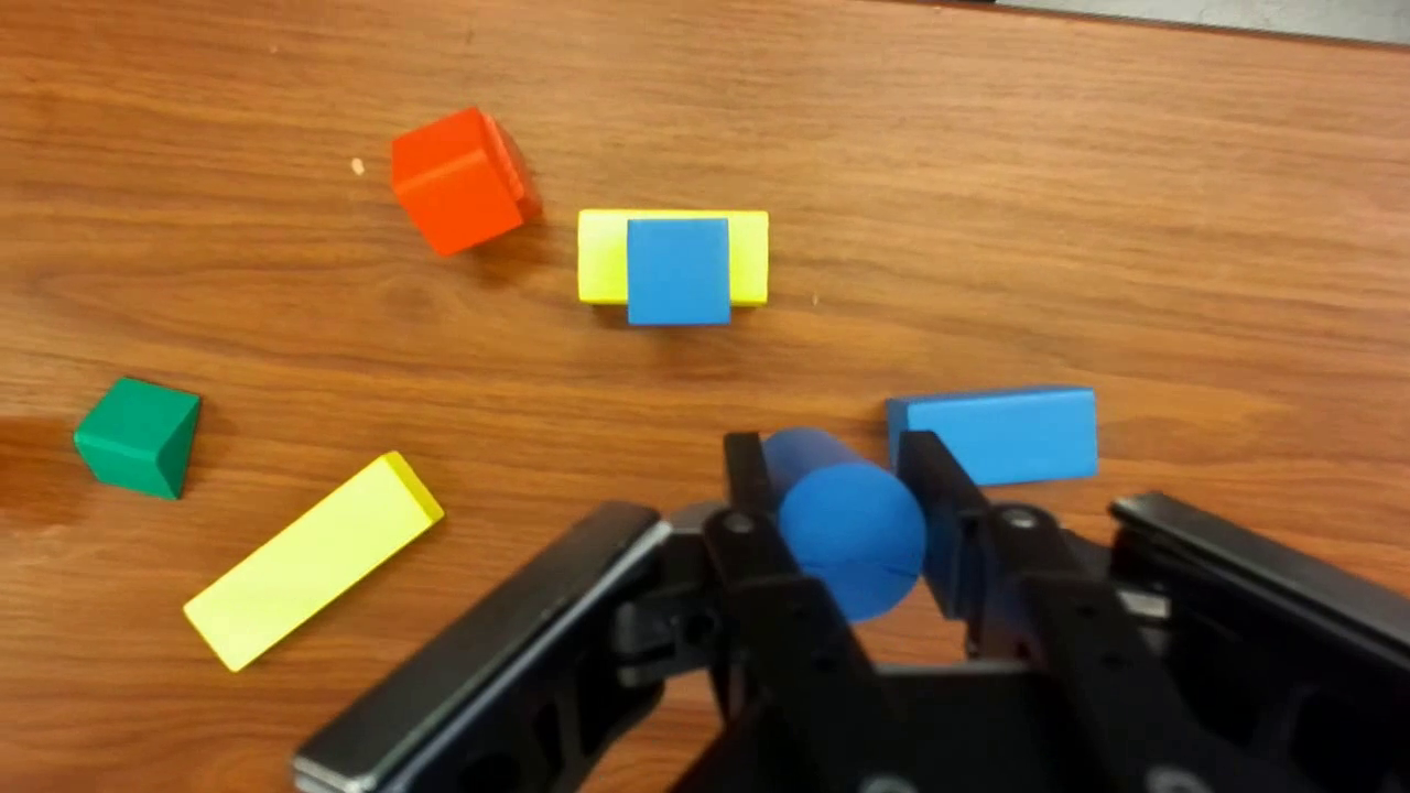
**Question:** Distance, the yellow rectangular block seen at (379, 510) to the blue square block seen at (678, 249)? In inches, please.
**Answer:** 5.7 inches.

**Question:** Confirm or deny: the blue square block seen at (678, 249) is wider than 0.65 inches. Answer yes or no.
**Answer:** Yes.

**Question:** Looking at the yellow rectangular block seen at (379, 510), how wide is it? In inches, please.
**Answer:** 1.2 inches.

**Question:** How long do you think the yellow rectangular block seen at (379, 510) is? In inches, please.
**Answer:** 3.7 inches.

